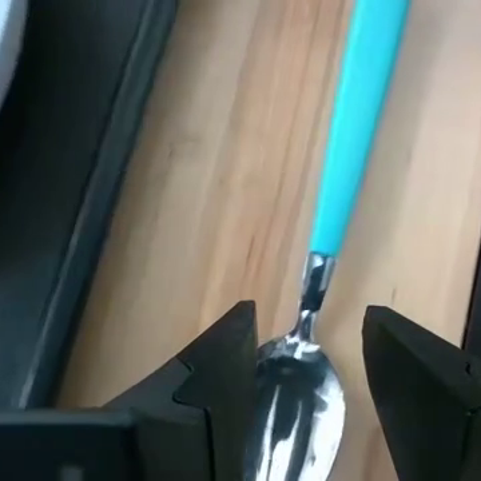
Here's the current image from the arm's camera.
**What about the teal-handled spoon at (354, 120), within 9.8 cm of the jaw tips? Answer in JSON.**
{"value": true}

